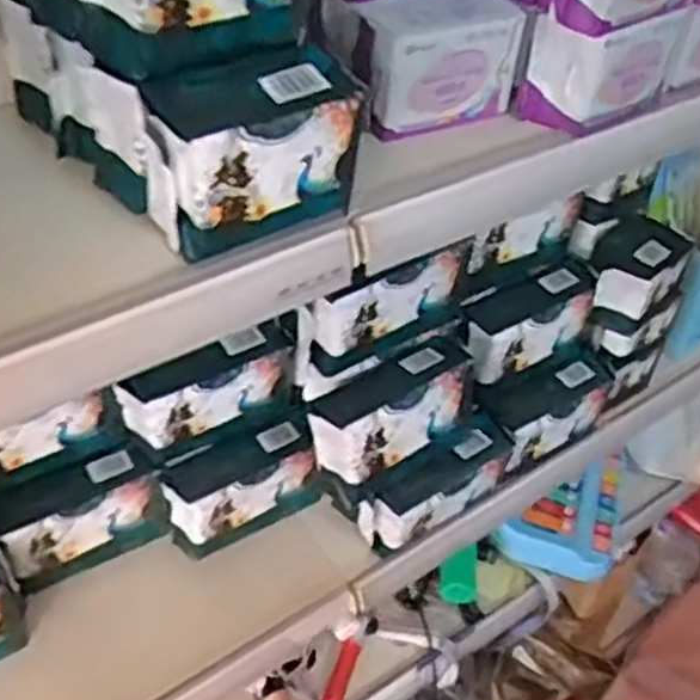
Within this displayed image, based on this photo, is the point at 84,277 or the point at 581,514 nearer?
the point at 84,277

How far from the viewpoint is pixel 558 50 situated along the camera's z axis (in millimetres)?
585

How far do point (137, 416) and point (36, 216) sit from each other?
0.180m

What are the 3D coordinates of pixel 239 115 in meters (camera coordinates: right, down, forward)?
(-0.058, -0.123, 0.447)

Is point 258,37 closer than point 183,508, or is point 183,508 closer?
point 258,37

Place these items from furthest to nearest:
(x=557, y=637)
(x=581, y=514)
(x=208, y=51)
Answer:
(x=557, y=637)
(x=581, y=514)
(x=208, y=51)

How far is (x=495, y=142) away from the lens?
0.623 metres

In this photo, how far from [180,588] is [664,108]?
22.73 inches

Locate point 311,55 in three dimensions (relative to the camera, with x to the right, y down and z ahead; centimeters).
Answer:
(-2.2, -16.4, 47.4)

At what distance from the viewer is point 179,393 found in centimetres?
68.1

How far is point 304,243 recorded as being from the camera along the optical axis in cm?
51.5

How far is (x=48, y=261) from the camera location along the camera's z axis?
623 millimetres

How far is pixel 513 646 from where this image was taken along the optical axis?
4.275 feet

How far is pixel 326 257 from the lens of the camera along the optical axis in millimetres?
525

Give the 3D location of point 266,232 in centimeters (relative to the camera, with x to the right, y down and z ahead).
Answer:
(-4.8, -6.8, 49.7)

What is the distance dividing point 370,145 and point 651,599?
3.942ft

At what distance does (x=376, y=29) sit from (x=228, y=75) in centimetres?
14.5

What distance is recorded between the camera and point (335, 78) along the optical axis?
0.461 meters

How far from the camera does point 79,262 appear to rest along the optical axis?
62.5cm

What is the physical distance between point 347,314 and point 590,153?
21.8 centimetres

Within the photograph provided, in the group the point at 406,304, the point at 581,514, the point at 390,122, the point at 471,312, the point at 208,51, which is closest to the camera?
the point at 208,51

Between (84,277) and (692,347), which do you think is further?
(692,347)

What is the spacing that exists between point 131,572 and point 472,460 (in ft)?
1.042
